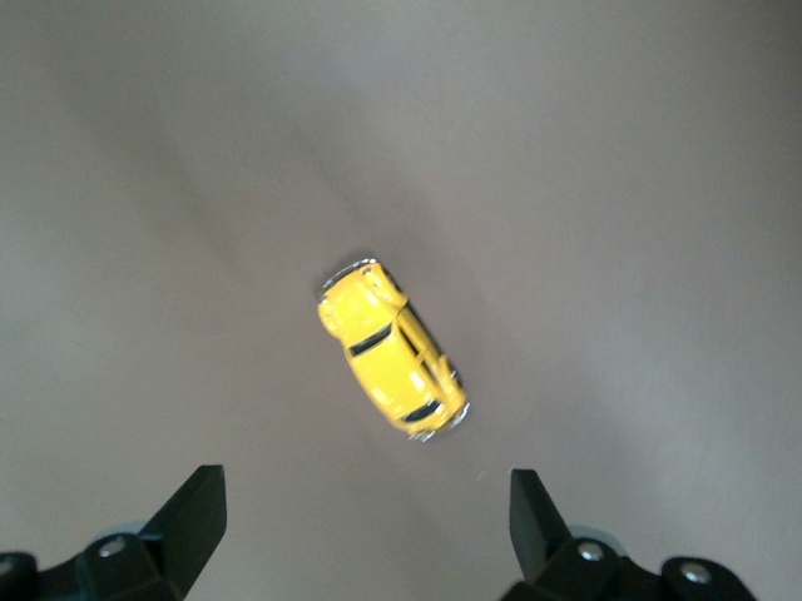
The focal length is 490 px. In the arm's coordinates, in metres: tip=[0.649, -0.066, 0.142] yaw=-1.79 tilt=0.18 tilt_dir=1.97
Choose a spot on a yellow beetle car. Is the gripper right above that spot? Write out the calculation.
Yellow beetle car: at (402, 369)
Where the gripper would land: (408, 374)
Error right in the picture ≈ -0.004 m
Error up in the picture ≈ 0.003 m
Picture right, in the arm's axes = (cos(yaw), sin(yaw)) = (cos(-1.79), sin(-1.79)) = (-0.217, -0.976)
Picture up, in the arm's axes = (-sin(yaw), cos(yaw)) = (0.976, -0.217)
Move = error right × picture right + error up × picture up = -0.004 × (-0.217, -0.976) + 0.003 × (0.976, -0.217) = (0.004, 0.003) m
Target = tip + move = (0.649, -0.066) + (0.004, 0.003) = (0.653, -0.063) m
Distance to move = √(0.004² + 0.003²) = 0.005 m
Lined up (within 0.02 m)? 0.005 < 0.02, so yes
